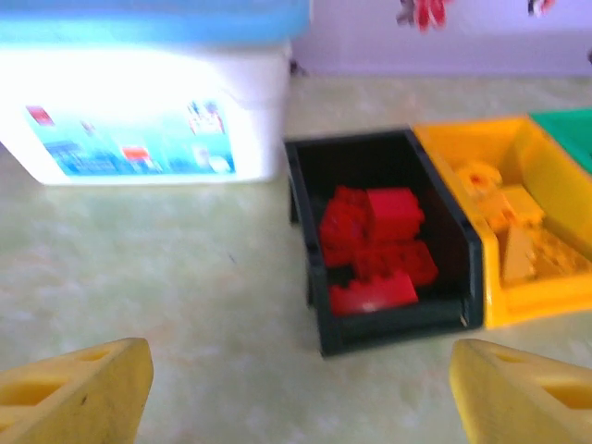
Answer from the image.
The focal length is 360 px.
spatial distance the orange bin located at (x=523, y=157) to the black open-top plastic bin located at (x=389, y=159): 5.3 inches
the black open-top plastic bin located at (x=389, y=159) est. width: 4.7 inches
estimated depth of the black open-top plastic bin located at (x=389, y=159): 13.3 inches
